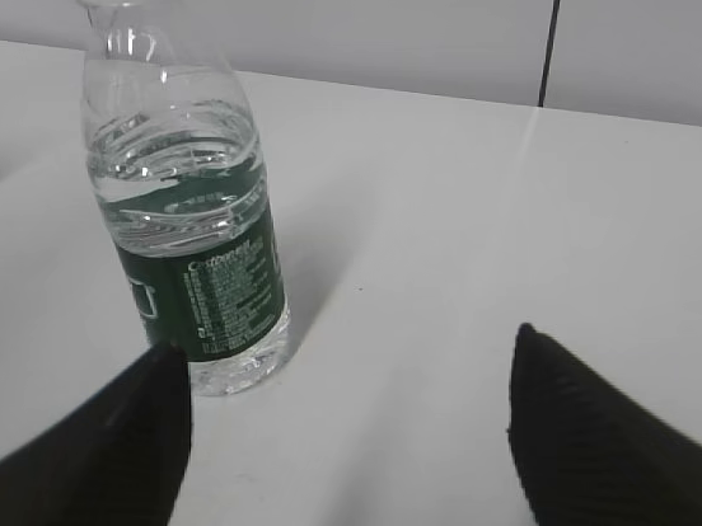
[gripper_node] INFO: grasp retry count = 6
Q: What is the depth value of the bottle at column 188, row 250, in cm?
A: 20.8 cm.
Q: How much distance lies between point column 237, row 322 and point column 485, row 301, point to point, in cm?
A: 12.7 cm.
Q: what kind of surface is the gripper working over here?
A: A plain white tabletop
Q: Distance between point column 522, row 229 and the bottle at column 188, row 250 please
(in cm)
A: 20.0 cm.
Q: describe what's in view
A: A clear plastic bottle with a dark green label, partly filled with clear liquid, stands on a white surface, with two dark gripper fingers at the bottom of the frame.
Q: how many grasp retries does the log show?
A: The log shows 6 grasp retries.
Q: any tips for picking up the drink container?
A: Grip it gently around the labelled part and keep it upright, since thin plastic can crush and the liquid inside may slosh.
